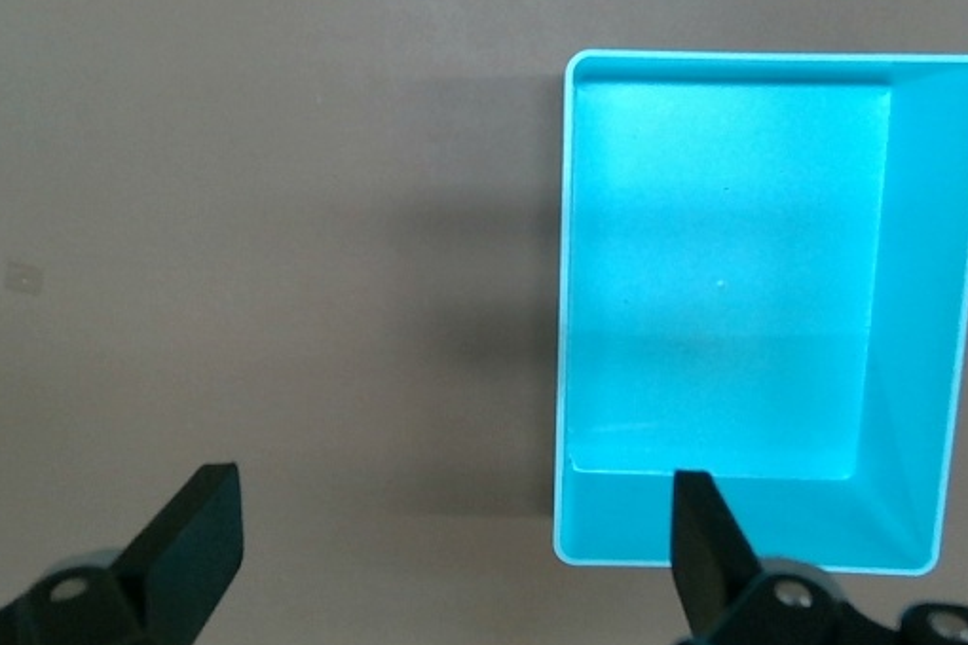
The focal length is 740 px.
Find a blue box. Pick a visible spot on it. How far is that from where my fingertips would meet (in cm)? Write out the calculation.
Where the fingertips would meet: at (463, 488), depth ~ 16.4 cm
Blue box: at (769, 209), depth ~ 52.2 cm
Forward = object depth - fingertip depth = 52.2 - 16.4 = 35.8 cm
Right of the fingertips ~ 19.4 cm
Down from the fingertips ~ -6.8 cm
Distance = sqrt(forward**2 + right**2 + down**2) = sqrt(35.8**2 + 19.4**2 + (-6.8)**2) = 41.3 cm
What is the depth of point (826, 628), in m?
0.098
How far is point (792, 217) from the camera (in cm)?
52.3
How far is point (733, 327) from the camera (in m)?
0.537
